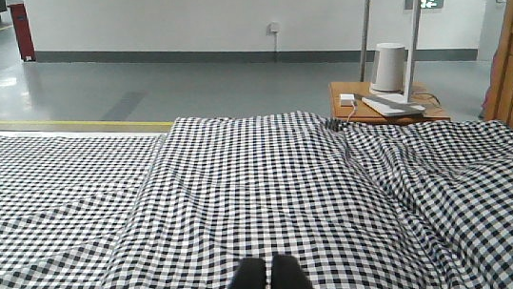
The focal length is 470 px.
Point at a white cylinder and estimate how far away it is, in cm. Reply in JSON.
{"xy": [387, 69], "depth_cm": 183.7}
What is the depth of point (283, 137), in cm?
122.0
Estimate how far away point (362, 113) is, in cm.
167.8
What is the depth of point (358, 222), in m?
0.844
